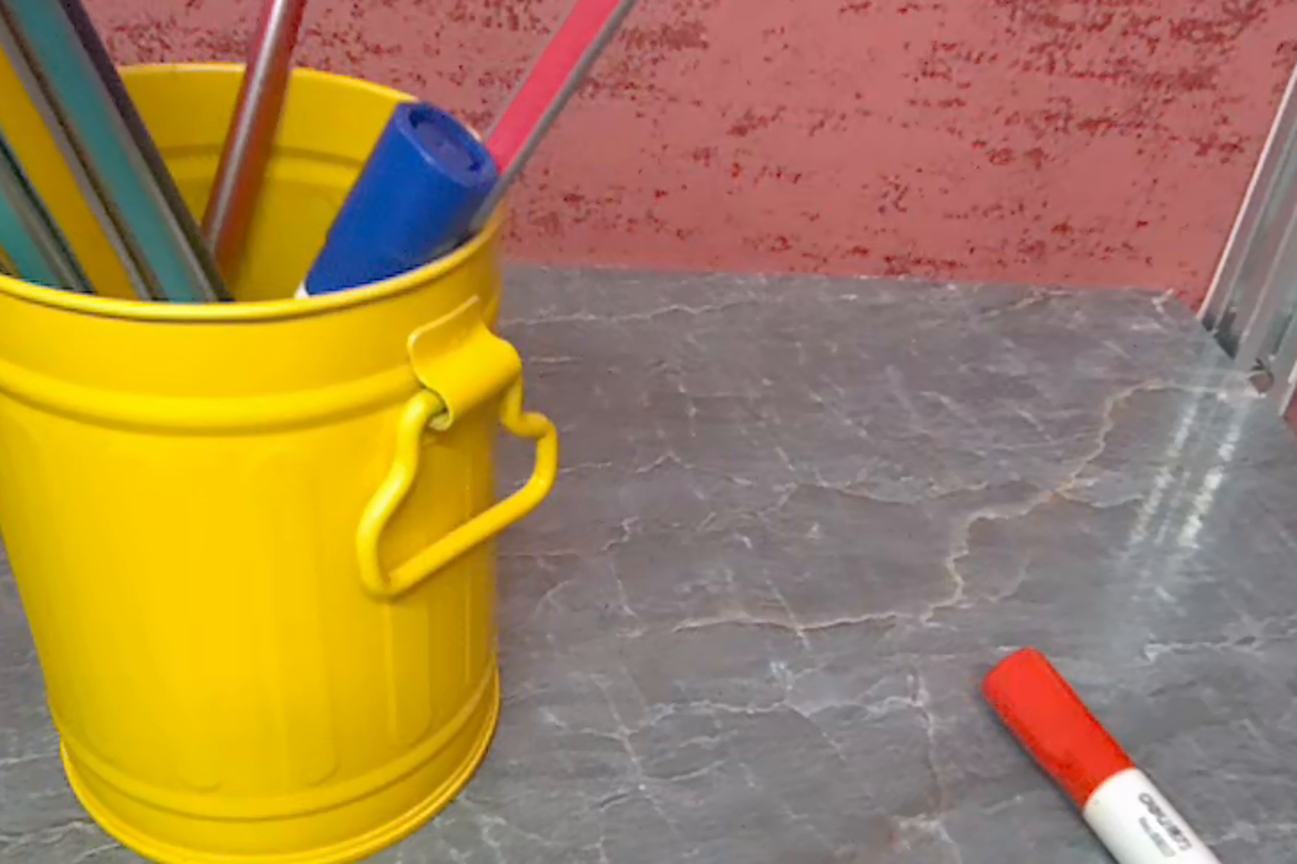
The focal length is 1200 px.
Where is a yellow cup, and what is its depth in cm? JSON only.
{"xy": [235, 460], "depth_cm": 17.7}
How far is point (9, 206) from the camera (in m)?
0.158
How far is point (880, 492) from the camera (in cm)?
35.4
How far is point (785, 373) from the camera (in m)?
0.400
